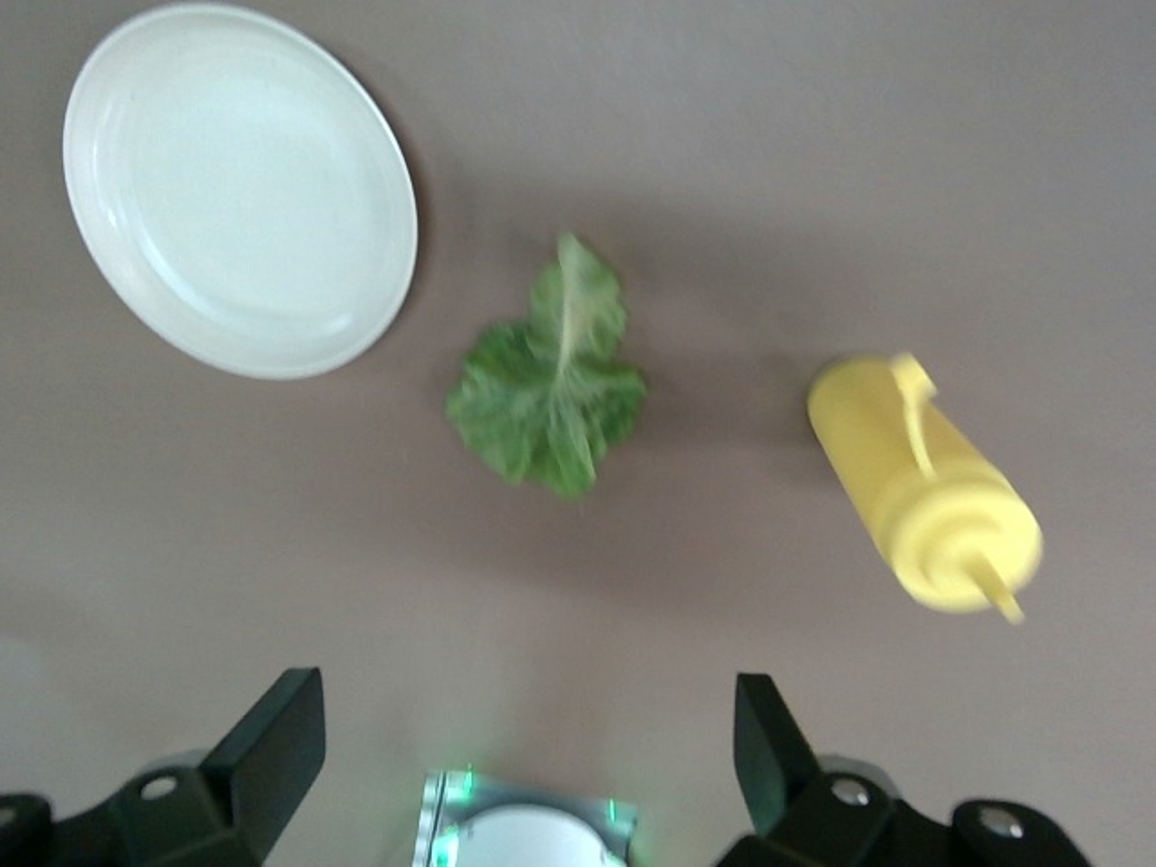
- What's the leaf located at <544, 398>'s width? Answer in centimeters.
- My estimate is 10.8 cm.
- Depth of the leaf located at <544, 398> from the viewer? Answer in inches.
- I'd estimate 17.2 in.
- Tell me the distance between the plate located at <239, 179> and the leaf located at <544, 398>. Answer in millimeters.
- ~218 mm
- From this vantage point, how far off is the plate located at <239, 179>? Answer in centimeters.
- Depth: 40.2 cm.
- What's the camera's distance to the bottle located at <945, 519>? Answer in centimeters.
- About 29.5 cm.
